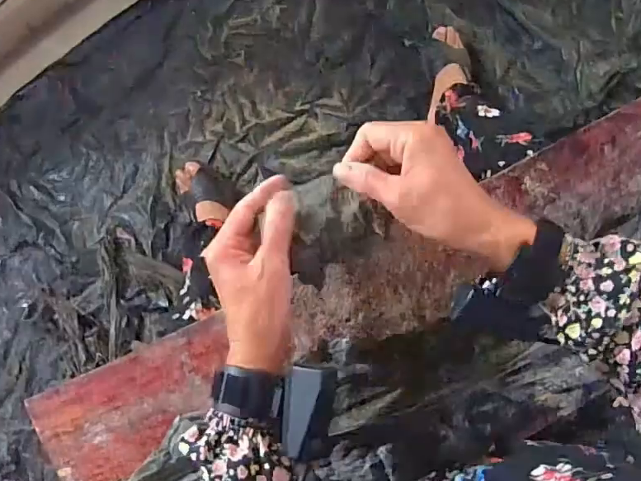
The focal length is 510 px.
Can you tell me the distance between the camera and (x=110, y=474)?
0.474 m

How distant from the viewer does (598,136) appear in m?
0.463

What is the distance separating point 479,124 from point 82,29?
40.35 inches

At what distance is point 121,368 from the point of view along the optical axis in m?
0.483

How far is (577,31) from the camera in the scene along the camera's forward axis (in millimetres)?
907

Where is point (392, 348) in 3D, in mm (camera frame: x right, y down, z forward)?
(67, 100, 461)

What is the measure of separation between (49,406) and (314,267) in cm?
34.8

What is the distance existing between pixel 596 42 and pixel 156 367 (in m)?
1.010

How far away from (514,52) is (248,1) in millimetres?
608

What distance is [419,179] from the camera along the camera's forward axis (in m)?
0.337

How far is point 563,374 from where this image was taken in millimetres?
442

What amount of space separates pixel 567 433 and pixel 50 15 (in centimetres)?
145.4

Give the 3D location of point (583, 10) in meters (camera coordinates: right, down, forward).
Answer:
(0.580, -0.489, 0.906)

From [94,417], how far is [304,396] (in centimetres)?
27.9

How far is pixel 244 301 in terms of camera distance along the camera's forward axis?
1.193 ft

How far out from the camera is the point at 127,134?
1.070m

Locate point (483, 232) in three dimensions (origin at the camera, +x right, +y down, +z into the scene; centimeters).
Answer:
(10.9, -0.6, 32.7)

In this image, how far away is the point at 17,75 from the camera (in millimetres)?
1146
